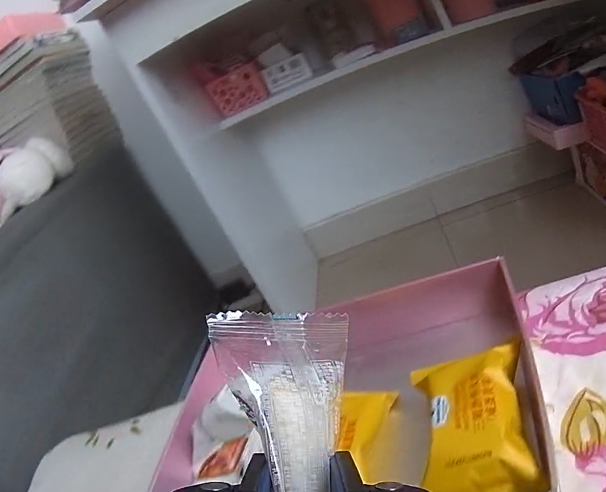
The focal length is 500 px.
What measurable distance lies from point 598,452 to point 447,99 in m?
1.01

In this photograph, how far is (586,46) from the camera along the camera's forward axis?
81.0 cm

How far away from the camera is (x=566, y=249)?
899 mm

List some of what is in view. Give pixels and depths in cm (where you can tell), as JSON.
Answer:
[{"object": "clear-wrapped snack", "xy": [295, 418]}, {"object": "grey sofa", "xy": [35, 337], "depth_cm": 65.2}, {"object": "white-and-red wrapper", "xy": [222, 438]}, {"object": "open pink box", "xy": [526, 337]}]

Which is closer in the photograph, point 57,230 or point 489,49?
point 57,230

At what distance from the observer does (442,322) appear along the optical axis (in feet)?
1.21

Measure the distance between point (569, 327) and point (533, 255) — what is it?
68.4 cm

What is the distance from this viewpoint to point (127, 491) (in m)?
0.37

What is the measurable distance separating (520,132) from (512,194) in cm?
16.0

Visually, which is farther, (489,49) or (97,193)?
(489,49)

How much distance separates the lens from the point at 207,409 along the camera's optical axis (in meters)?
0.33

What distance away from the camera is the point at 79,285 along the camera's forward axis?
2.575ft

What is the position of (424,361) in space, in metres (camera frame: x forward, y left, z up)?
(0.345, -0.088, -0.082)

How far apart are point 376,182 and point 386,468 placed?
0.99 meters

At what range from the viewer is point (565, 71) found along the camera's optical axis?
2.792 ft

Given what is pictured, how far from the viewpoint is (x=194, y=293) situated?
1151 millimetres

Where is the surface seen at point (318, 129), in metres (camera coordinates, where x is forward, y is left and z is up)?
(1.156, -0.036, 0.276)
